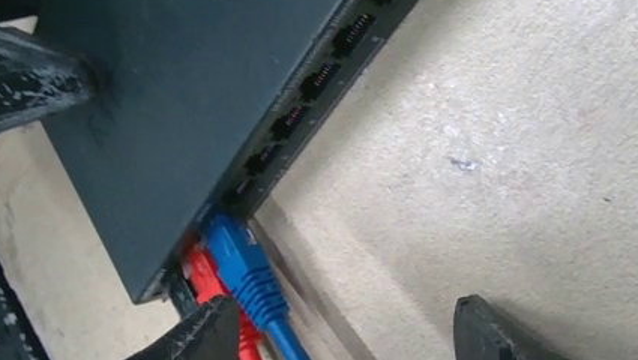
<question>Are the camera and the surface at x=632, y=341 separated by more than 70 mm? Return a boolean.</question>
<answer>True</answer>
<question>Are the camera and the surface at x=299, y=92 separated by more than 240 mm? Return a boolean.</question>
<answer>False</answer>
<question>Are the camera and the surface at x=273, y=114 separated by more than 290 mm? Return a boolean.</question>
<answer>False</answer>
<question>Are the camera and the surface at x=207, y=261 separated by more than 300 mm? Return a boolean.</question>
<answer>False</answer>
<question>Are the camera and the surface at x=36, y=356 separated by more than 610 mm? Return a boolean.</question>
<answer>False</answer>
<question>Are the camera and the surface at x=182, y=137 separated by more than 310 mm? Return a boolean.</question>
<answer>False</answer>
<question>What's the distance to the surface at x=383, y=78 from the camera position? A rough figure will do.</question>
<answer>~162 mm</answer>
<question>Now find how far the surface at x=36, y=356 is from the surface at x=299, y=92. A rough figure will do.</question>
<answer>~245 mm</answer>
